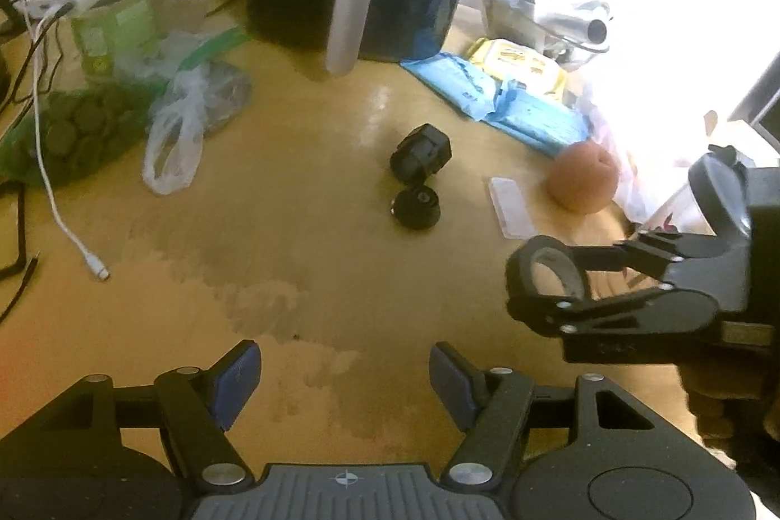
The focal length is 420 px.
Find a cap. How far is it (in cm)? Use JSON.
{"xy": [417, 208], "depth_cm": 34.3}
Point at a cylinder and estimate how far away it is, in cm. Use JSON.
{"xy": [420, 154], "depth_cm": 34.7}
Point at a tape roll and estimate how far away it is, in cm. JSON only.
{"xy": [518, 268], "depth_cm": 26.1}
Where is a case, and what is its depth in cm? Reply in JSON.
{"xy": [510, 208], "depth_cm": 37.6}
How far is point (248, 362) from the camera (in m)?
0.124
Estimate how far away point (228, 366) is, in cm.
11.3
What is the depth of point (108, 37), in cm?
33.3
